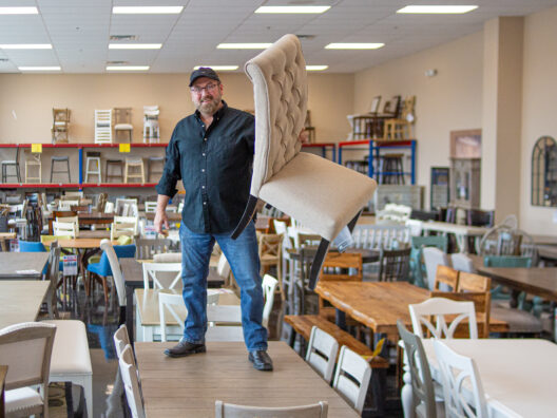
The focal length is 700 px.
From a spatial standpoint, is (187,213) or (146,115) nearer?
(187,213)

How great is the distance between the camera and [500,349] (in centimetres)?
394

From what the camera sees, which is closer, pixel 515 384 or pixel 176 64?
pixel 515 384

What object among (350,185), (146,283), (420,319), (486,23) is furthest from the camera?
(486,23)

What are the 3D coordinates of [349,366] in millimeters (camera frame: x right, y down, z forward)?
(315, 701, 3152)

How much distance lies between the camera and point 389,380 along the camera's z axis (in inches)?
231

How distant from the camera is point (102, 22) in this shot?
1146 centimetres

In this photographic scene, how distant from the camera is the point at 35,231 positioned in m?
14.6

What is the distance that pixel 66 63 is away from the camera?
16600 millimetres

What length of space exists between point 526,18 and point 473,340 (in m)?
8.71

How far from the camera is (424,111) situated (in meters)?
14.8

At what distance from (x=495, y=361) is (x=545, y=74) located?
8328mm

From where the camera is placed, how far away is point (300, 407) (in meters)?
2.30

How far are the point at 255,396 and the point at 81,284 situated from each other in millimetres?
7738

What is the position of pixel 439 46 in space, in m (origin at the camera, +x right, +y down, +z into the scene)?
(3.18, -3.21, 14.15)

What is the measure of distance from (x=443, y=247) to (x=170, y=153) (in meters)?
5.65

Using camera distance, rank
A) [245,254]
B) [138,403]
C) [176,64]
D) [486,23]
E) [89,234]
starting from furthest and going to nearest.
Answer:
[176,64] > [486,23] > [89,234] > [245,254] > [138,403]

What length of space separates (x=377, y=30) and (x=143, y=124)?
329 inches

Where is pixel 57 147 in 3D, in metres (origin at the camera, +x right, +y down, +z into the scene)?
(-5.86, -1.64, 18.35)

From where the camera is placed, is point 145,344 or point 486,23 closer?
point 145,344

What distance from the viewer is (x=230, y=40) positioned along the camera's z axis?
13.5 m

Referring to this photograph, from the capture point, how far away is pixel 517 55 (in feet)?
37.7

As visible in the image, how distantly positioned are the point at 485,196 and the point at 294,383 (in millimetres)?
9460
